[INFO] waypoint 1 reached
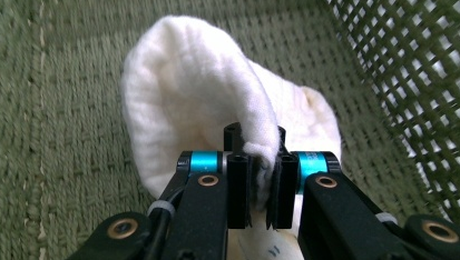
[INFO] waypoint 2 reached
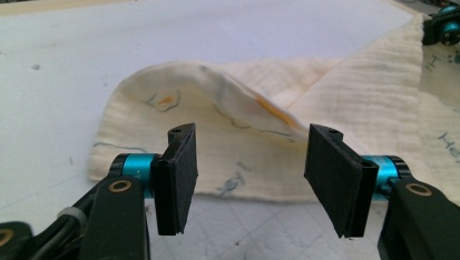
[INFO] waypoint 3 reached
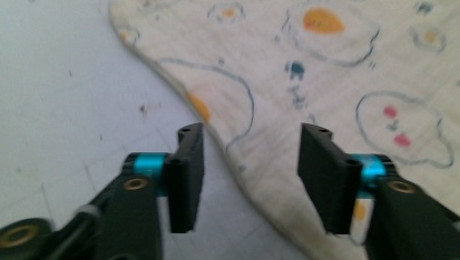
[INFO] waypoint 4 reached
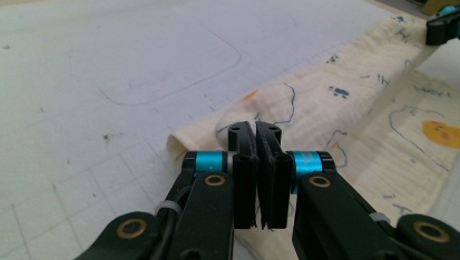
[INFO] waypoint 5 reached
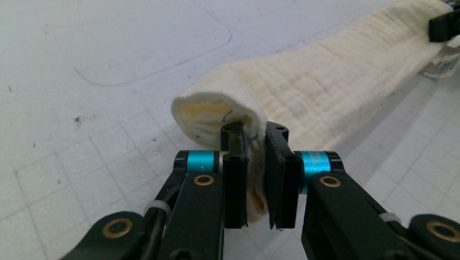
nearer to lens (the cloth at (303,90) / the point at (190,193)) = the point at (190,193)
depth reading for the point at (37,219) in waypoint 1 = 14.1cm
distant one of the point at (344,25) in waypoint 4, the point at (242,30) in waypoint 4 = the point at (344,25) in waypoint 4
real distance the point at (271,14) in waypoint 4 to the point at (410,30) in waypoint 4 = 17.6cm
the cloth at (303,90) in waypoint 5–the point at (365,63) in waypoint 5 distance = 7.9cm
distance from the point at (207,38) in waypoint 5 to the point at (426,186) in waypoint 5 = 21.3cm
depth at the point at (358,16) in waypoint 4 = 39.2cm
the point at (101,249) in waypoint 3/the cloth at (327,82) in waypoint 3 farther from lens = the cloth at (327,82) in waypoint 3
